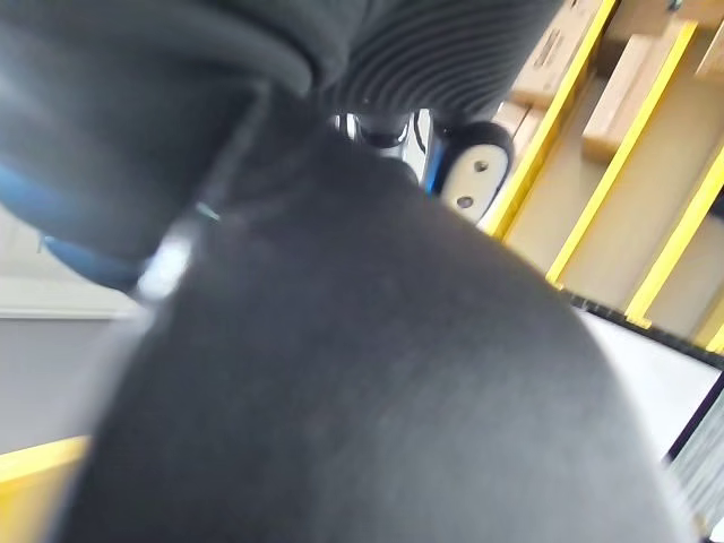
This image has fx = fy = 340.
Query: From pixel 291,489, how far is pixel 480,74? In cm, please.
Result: ~7.4 centimeters.
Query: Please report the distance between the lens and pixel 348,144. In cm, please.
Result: ~6.1 centimeters.
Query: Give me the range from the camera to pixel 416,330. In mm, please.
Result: ~47 millimeters.
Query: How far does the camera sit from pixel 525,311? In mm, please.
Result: ~53 millimeters.
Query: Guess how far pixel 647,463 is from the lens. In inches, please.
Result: ~1.9 inches.
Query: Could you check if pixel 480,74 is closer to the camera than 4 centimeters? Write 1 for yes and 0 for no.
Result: 0
